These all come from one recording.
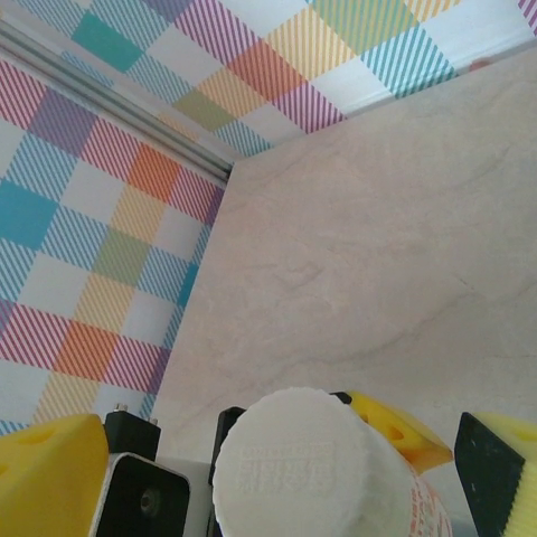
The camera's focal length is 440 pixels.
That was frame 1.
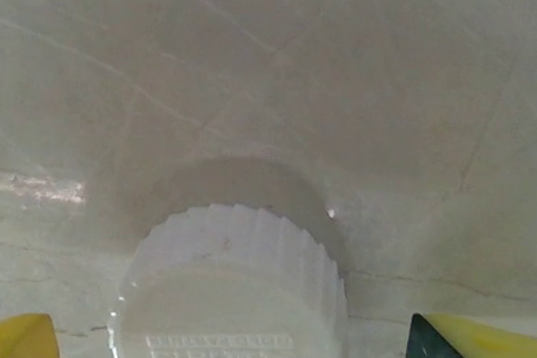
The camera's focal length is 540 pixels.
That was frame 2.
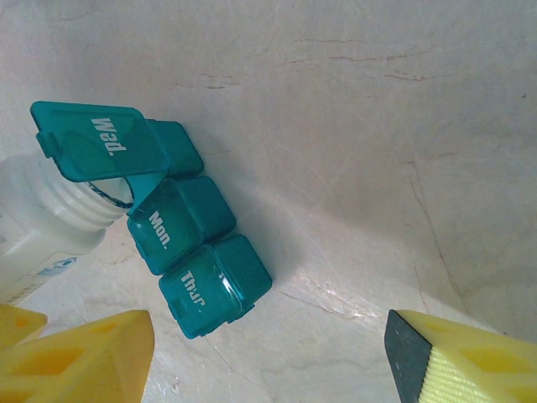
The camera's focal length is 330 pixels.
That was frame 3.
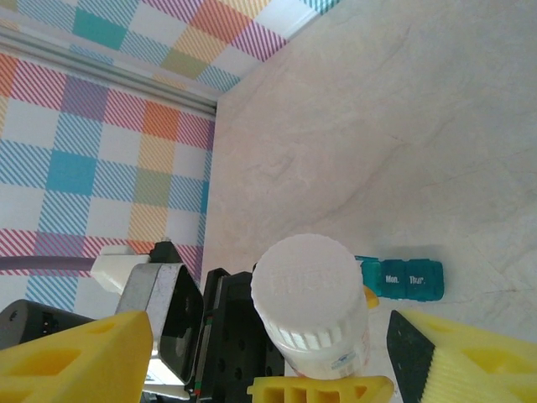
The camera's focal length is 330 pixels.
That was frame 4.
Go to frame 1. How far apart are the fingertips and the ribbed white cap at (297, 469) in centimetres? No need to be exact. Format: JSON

{"value_cm": 1}

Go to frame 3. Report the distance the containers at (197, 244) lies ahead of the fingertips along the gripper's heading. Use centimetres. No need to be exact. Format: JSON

{"value_cm": 4}

